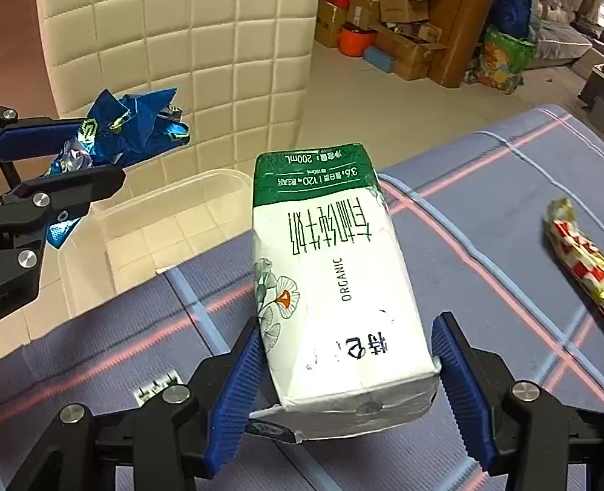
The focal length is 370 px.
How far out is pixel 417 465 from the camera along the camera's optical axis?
15.3cm

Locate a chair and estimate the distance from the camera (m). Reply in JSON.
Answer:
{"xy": [181, 22], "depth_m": 0.399}

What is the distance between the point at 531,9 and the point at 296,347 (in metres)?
2.83

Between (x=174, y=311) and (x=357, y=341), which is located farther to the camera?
(x=174, y=311)

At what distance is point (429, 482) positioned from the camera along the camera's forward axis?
14.7cm

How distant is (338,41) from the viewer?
7.064ft

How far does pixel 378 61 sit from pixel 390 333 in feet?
7.64

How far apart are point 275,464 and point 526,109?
8.731ft

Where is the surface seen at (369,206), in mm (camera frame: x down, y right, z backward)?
(-13, 23, -126)

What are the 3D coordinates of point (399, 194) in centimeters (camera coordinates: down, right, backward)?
(-3.8, 7.2, -26.8)

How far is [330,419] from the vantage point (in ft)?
0.32

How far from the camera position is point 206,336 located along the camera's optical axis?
187 millimetres

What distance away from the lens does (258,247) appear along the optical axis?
123mm

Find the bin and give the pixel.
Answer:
(109,233)

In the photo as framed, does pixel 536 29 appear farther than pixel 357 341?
Yes

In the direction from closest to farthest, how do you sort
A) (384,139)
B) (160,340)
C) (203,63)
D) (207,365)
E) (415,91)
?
(207,365) → (160,340) → (203,63) → (384,139) → (415,91)

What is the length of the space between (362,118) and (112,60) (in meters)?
1.47

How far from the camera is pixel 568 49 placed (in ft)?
8.76

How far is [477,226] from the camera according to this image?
25.5 cm
